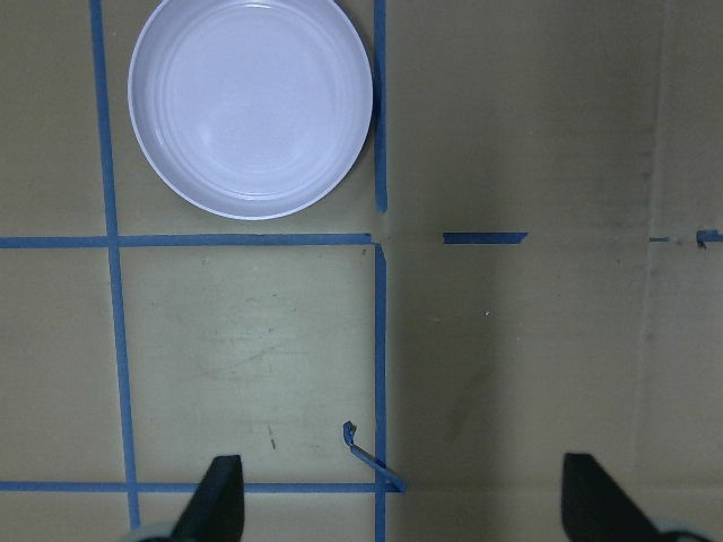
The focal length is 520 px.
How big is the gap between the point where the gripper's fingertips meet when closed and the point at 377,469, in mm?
360

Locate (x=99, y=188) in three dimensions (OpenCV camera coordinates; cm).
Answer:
(-23.7, -7.3, 46.3)

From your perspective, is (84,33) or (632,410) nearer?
(84,33)

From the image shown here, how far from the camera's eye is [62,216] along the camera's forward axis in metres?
0.47

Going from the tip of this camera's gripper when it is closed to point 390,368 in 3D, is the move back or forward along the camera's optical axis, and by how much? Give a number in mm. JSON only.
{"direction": "forward", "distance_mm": 324}

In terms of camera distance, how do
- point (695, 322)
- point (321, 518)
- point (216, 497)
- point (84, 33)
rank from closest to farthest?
point (216, 497) → point (84, 33) → point (695, 322) → point (321, 518)

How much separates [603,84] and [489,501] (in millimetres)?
395

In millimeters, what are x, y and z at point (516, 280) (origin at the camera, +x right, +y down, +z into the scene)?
(135, 9, 470)

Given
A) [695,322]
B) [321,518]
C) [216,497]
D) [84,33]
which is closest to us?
[216,497]

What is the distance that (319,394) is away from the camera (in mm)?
490

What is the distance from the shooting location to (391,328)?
47.9 centimetres

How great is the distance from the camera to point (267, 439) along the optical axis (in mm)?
498

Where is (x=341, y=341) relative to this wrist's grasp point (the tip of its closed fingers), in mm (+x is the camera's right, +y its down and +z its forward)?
(-35, 7, 321)

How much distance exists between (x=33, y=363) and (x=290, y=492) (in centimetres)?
27.3

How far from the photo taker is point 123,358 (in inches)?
19.21

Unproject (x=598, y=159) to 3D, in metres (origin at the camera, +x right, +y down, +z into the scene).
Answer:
(0.201, -0.096, 0.452)

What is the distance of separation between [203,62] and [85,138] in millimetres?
126

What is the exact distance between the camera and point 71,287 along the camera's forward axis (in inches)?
18.82

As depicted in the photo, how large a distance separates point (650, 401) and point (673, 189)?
195 millimetres

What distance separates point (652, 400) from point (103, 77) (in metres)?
0.57

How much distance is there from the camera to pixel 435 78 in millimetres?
443

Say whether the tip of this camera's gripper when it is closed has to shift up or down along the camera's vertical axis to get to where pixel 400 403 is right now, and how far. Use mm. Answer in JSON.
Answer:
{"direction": "down", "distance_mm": 67}

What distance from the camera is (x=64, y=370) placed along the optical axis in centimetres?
49.1

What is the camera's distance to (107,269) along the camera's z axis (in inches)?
18.69

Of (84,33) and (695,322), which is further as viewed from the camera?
(695,322)

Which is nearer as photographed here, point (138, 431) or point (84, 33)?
point (84, 33)

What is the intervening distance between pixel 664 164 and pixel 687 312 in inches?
5.32
